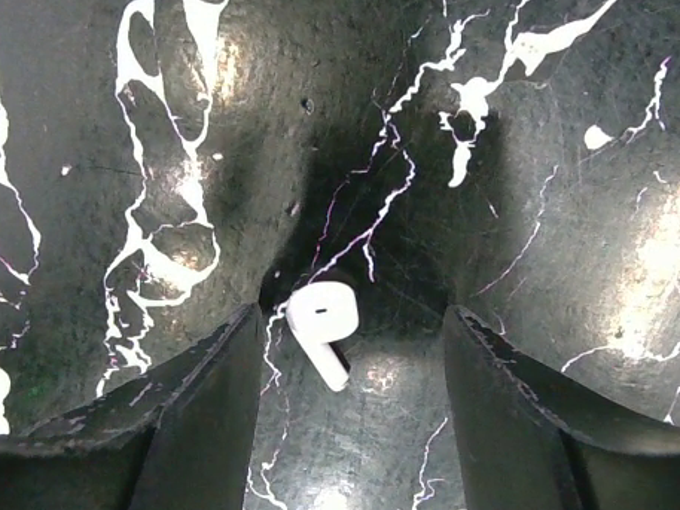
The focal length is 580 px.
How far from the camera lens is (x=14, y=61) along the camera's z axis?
141mm

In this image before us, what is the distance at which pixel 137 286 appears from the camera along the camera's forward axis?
15.8 centimetres

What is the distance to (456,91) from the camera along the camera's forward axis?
137 mm

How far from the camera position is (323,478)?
17.3 centimetres

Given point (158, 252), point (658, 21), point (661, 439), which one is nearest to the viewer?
point (661, 439)

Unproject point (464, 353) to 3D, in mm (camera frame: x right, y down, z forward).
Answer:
(25, 20, 117)

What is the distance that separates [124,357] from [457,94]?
114 mm

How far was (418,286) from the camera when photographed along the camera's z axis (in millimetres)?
152

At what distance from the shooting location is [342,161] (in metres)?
0.144

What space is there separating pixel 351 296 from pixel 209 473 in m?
0.062

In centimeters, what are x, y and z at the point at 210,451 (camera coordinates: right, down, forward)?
(-2.2, 3.3, 9.9)

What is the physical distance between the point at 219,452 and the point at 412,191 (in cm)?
7.6

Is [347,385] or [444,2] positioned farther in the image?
[347,385]

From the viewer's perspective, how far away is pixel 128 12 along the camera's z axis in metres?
0.136

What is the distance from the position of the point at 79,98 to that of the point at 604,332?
0.482 feet

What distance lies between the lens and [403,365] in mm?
160

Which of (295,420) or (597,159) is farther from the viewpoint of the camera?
(295,420)

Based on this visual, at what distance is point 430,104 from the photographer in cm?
13.8

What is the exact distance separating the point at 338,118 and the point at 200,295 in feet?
0.196

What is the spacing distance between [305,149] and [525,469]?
0.093 meters

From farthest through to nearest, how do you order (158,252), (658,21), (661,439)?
1. (158,252)
2. (658,21)
3. (661,439)

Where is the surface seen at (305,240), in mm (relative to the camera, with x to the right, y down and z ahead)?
(-9, -4, 150)

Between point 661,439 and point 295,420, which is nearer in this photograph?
point 661,439
